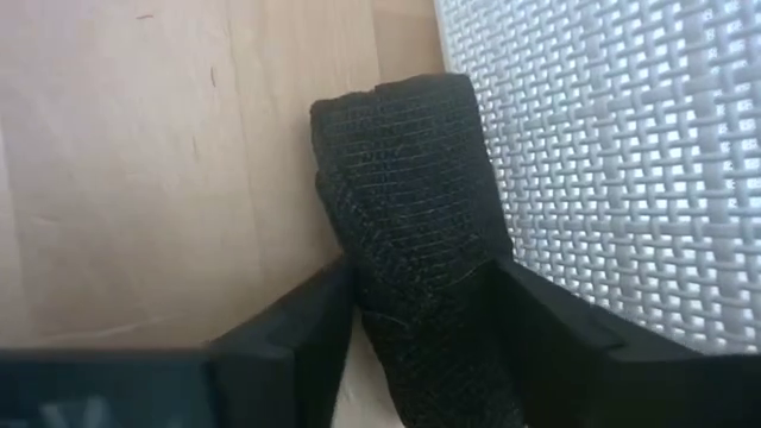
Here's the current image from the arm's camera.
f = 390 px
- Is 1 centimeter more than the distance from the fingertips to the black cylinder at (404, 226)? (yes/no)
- No.
